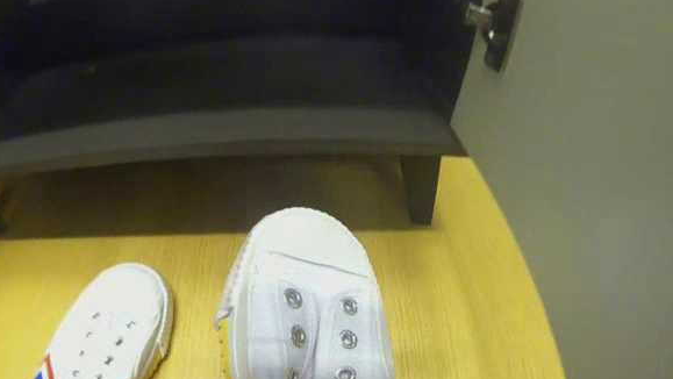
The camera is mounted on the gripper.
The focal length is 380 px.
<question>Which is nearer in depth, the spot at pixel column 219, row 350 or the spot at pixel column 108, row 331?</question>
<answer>Pretty sure it's the spot at pixel column 108, row 331.</answer>
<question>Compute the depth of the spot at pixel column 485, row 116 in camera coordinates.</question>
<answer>I'd estimate 22 centimeters.</answer>
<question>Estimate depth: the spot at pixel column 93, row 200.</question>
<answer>Its depth is about 34 centimeters.</answer>
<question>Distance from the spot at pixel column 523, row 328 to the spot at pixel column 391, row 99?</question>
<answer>That's roughly 25 centimeters.</answer>
